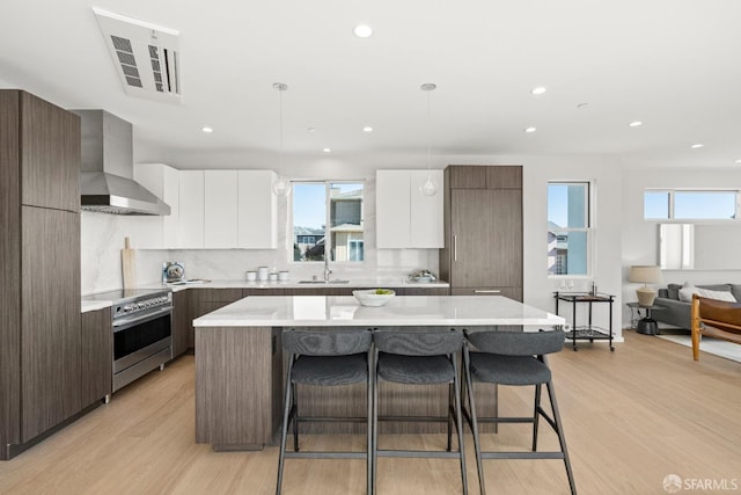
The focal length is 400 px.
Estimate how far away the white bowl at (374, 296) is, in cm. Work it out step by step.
Edge pixels: (353, 295), (395, 295)
Real size ≈ 31.0 cm
Apparent size = 395 - 353 = 42 px
Distance from the camera = focal length × real size / apparent size = 400 × 31.0 / 42 = 295.2 cm
